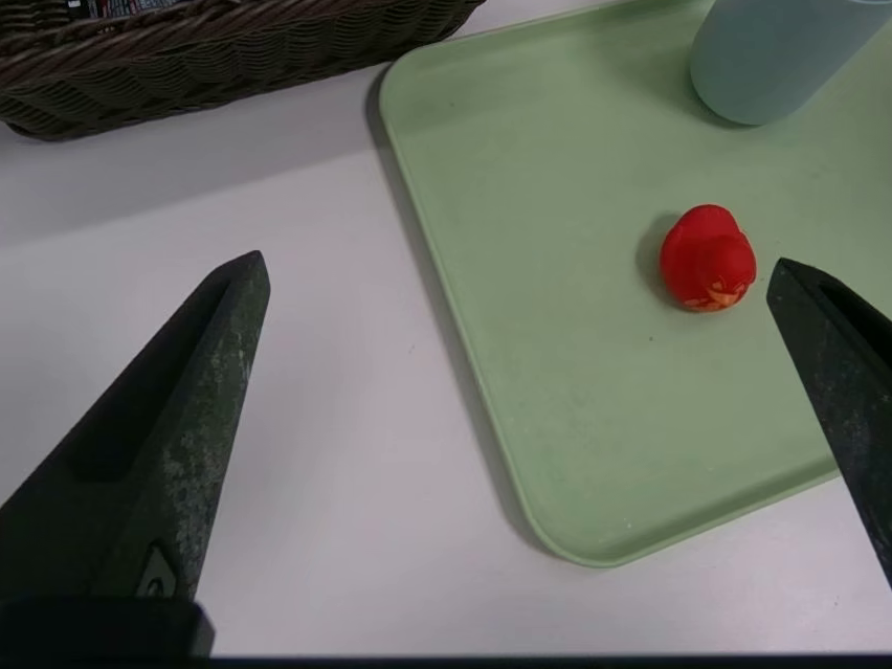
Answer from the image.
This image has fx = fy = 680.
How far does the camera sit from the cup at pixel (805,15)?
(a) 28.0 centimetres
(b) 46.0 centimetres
(a) 28.0 centimetres

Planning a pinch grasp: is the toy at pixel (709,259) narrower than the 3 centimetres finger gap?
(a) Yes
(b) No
(b) No

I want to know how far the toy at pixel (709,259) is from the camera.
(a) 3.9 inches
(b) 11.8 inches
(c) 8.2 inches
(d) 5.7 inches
(b) 11.8 inches

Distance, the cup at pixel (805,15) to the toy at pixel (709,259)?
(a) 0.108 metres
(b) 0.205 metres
(a) 0.108 metres

